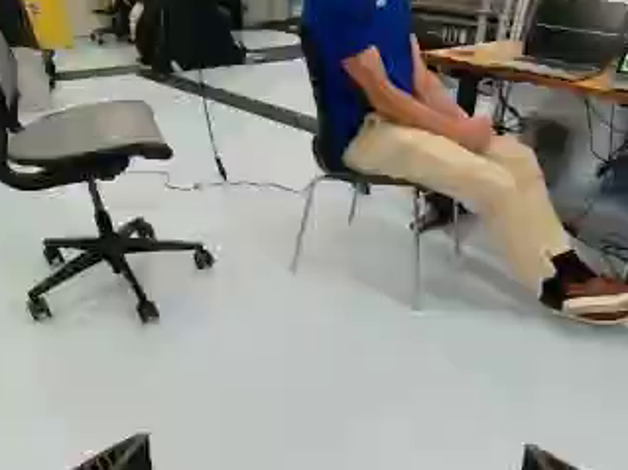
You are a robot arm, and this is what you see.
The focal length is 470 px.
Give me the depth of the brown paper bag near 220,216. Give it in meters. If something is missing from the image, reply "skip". skip
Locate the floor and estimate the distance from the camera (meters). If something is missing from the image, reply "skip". 219,364, 1.45 m
